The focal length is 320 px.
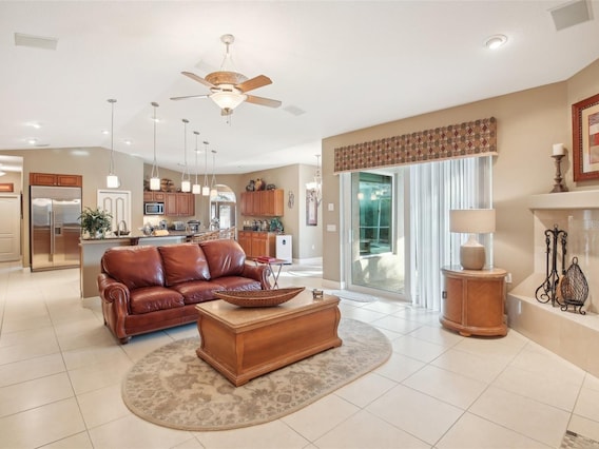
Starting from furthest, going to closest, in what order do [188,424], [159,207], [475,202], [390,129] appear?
[159,207]
[390,129]
[475,202]
[188,424]

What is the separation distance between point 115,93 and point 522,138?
17.0 ft

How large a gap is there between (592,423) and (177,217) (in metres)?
10.8

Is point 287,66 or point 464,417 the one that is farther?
point 287,66

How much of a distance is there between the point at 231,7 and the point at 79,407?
318cm

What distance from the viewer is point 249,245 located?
9.86m

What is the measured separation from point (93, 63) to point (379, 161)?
4006 mm

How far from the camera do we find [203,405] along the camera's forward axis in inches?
89.4

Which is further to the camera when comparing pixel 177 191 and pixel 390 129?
pixel 177 191

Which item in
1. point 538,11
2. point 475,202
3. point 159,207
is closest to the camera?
point 538,11

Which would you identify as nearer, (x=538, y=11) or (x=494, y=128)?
(x=538, y=11)

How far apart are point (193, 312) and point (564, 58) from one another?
15.2ft

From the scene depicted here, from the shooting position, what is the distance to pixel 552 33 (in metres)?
2.74

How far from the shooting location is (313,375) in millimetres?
2703

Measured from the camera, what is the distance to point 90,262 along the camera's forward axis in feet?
16.0

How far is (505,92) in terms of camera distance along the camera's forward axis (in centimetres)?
388

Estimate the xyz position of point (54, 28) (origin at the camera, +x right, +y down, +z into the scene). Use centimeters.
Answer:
(-208, -166, 264)

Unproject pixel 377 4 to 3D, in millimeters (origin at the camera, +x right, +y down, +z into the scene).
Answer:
(573, -1639, 2420)

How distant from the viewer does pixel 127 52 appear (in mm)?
3182

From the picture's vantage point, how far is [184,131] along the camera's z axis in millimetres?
6312

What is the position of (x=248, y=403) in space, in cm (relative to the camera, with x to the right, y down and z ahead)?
(-37, 129, 230)

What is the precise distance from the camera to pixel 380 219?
228 inches

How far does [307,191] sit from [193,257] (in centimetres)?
541
